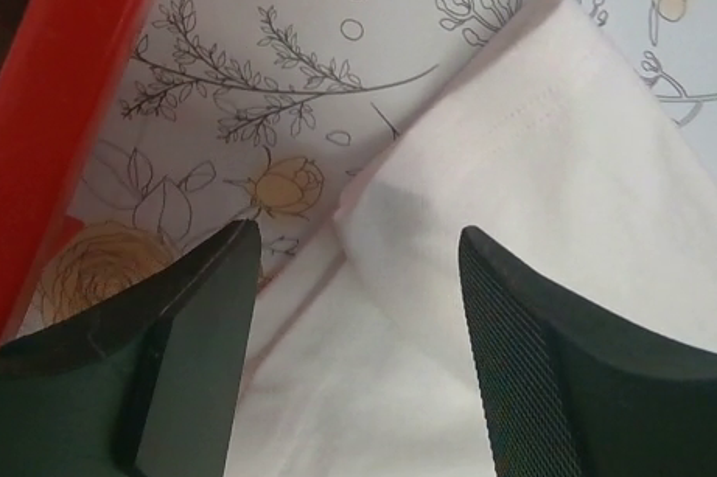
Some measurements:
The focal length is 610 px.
how much distance between gripper fingers and the white cloth near (x=360, y=429)
Give it in inches. Answer: 2.9 inches
